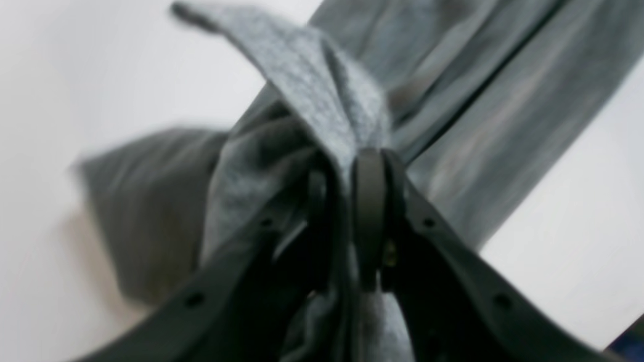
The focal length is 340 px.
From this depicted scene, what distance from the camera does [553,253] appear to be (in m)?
0.188

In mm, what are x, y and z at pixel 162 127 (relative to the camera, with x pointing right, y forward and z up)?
(-93, 207, 31)

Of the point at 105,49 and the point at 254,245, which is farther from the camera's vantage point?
the point at 105,49

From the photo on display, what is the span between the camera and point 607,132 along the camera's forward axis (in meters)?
0.186

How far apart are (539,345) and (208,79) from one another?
0.206 m

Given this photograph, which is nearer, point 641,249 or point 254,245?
point 254,245

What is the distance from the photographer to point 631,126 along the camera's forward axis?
0.612ft

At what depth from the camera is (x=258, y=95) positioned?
0.665ft

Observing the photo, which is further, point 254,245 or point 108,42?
point 108,42

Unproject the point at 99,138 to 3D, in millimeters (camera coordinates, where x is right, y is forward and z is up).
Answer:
(-130, 210, 25)

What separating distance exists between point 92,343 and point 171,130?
0.447 feet

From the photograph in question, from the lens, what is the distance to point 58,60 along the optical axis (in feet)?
0.703

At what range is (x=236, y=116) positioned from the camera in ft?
0.669

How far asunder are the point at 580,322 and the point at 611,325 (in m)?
0.020

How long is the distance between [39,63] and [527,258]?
1.031 feet

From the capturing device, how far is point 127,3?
21.2cm

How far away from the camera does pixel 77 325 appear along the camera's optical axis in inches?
8.27

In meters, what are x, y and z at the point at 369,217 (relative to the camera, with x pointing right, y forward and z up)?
(0.014, 0.094, -0.010)

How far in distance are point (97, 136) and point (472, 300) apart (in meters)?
0.225

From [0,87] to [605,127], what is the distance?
0.364 m

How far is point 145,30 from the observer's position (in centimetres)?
21.1
